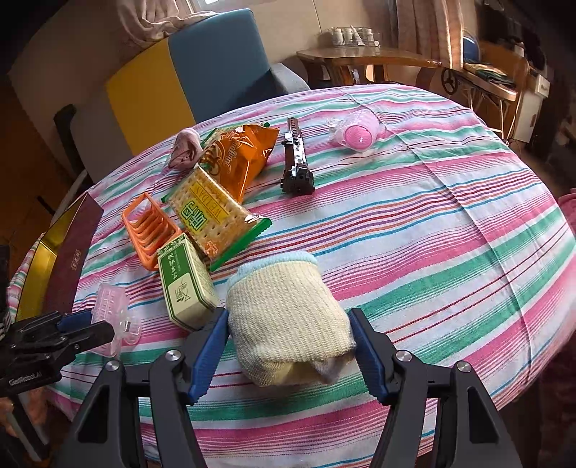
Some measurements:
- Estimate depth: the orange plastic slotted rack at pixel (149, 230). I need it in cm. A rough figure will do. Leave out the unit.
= 21
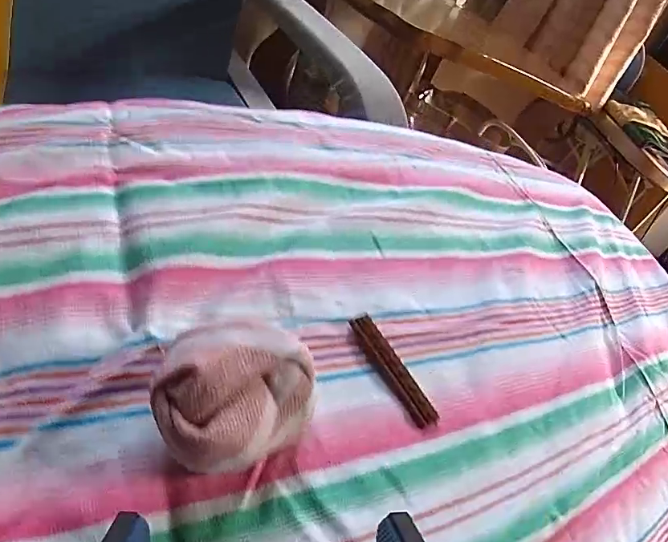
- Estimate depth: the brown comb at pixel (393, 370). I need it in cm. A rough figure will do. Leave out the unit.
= 23
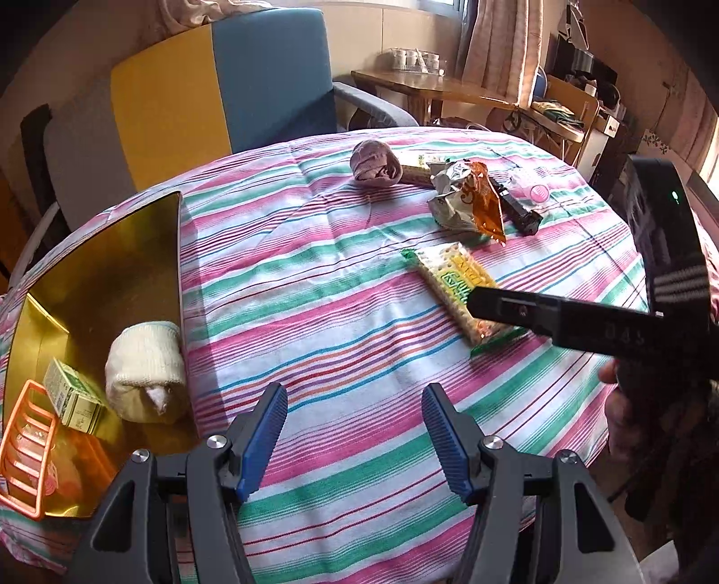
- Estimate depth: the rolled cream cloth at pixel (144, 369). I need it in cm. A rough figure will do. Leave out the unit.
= 12
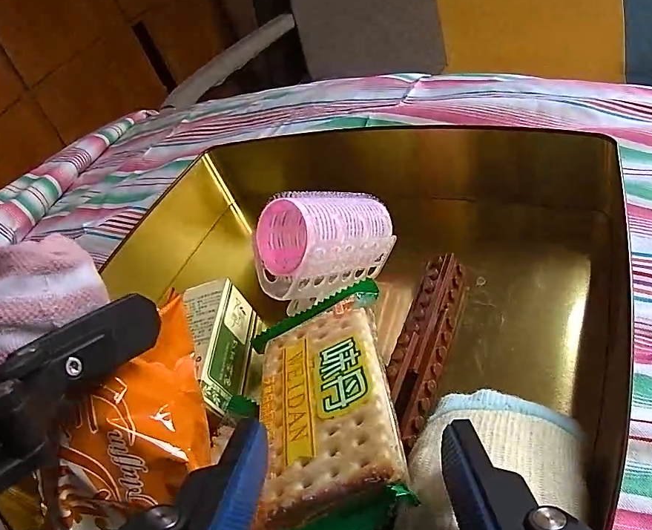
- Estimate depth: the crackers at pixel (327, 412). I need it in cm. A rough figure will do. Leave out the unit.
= 14
